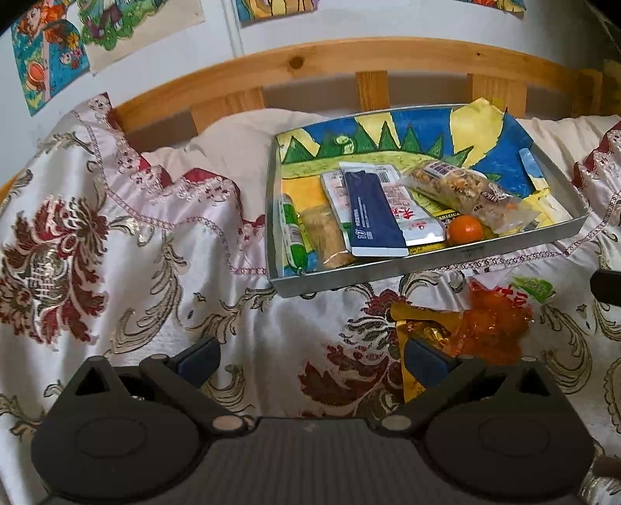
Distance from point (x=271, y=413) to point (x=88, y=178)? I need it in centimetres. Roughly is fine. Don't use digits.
thirty-three centimetres
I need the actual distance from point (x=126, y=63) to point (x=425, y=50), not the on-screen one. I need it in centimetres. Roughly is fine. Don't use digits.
fifty-one centimetres
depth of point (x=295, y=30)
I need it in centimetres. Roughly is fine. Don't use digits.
thirty-four centimetres
